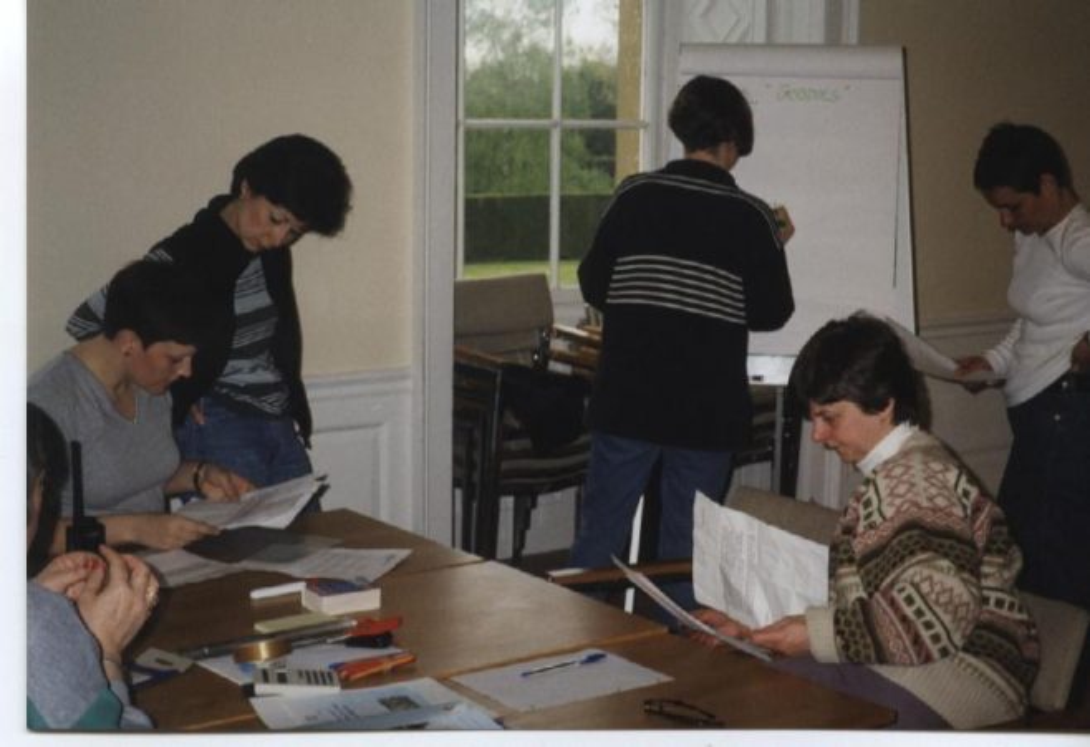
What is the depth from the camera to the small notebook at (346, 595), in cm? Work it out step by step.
Edges: (301, 597), (381, 597)
Physical size across the line of sight: about 12.8 cm
Apparent size = 381 - 301 = 80 px
Focal length: about 1590 px
Depth = focal length * physical size / apparent size = 1590 * 12.8 / 80 = 254.4 cm
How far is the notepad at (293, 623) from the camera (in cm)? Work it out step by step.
Edges: (254, 631), (333, 616)
Physical size across the line of sight: about 12.2 cm
Apparent size = sqrt((333 - 254)^2 + (631 - 616)^2) = 80 px
Depth = focal length * physical size / apparent size = 1590 * 12.2 / 80 = 242.5 cm
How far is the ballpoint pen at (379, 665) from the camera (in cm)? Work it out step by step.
Edges: (337, 676), (414, 657)
Physical size across the line of sight: about 11.3 cm
Apparent size = sqrt((414 - 337)^2 + (676 - 657)^2) = 79 px
Depth = focal length * physical size / apparent size = 1590 * 11.3 / 79 = 227.4 cm
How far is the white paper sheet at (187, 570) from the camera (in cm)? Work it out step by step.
Edges: (158, 574), (238, 564)
Physical size across the line of sight: about 13.7 cm
Apparent size = sqrt((238 - 158)^2 + (574 - 564)^2) = 81 px
Depth = focal length * physical size / apparent size = 1590 * 13.7 / 81 = 268.9 cm
